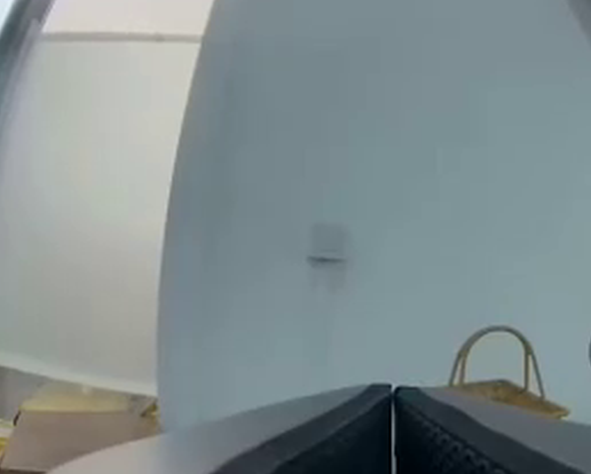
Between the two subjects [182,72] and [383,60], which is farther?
[182,72]

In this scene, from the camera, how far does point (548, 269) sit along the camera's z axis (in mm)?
800

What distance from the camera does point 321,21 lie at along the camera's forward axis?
2.815 feet

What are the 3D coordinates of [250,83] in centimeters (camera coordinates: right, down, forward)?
(-12.4, -38.2, 84.1)

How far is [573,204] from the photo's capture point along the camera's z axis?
81.8 centimetres

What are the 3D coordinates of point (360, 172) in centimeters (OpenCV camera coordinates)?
(15.6, -15.7, 82.4)

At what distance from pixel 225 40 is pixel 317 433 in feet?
3.133

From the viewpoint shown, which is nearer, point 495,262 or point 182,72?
point 495,262

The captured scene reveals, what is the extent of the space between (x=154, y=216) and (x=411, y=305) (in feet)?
2.749

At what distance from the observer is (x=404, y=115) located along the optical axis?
837 millimetres

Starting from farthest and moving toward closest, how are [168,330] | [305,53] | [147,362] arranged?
[147,362]
[305,53]
[168,330]

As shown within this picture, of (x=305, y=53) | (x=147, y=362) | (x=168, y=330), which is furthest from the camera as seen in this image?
(x=147, y=362)

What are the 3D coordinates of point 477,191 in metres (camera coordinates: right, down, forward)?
(0.477, -0.121, 0.821)

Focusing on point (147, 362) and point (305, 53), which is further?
point (147, 362)

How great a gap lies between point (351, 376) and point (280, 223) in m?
0.396

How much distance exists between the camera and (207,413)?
2.544ft

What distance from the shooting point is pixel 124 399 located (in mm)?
1088

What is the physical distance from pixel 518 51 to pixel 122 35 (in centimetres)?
143.8

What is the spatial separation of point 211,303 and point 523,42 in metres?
1.214

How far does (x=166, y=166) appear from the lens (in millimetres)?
1149

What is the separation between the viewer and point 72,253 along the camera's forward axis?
1.130m

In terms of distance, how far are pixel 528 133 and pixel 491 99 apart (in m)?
0.155

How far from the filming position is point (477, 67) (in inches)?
33.67
